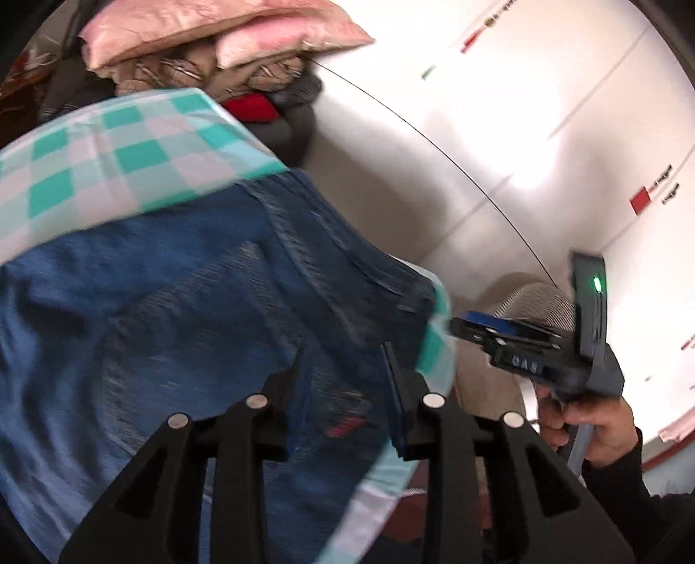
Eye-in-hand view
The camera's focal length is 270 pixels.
Seen from the camera, point (x=300, y=125) lies further off than point (x=405, y=267) by about 54.8 centimeters.
The white cabinet wall located at (x=542, y=129) appears at a camera distance of 52.6 centimeters.
Point (x=486, y=163) appears at a camera distance of 68.2 centimeters.
The white cabinet wall located at (x=542, y=129) and point (x=405, y=267) are 75.3 centimeters apart.
In camera coordinates, point (x=476, y=269) has a depth of 87.5 centimeters.
